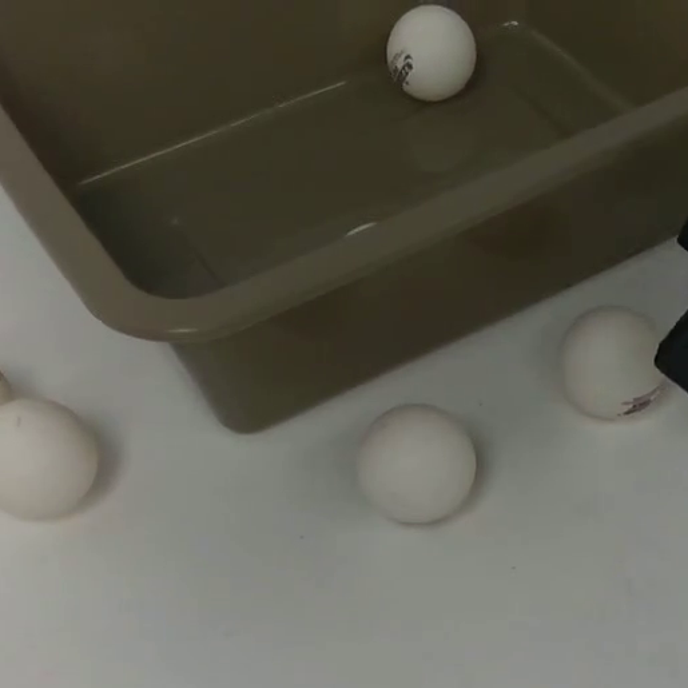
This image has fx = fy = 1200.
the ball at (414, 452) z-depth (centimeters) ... 38.4
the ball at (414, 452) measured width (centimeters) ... 3.9
